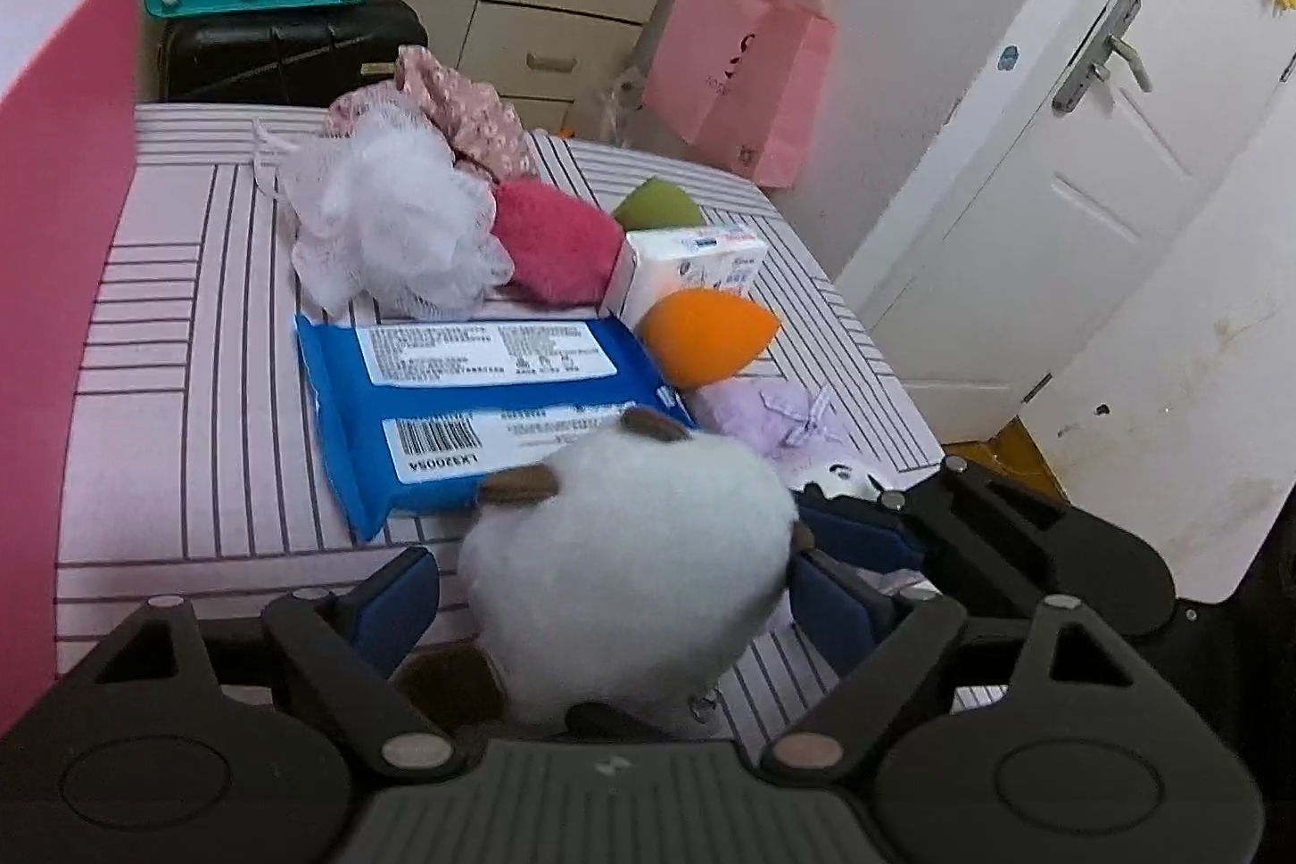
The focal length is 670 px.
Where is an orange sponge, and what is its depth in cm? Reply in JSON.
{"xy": [701, 333], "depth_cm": 25.4}
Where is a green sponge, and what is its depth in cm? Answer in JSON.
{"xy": [656, 204], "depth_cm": 30.5}
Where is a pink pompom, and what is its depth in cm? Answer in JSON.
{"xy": [563, 245], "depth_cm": 25.6}
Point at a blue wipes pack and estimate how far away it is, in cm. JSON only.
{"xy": [424, 410], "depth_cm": 19.5}
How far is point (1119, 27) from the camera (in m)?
0.572
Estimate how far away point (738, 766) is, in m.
0.056
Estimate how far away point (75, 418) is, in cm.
16.1
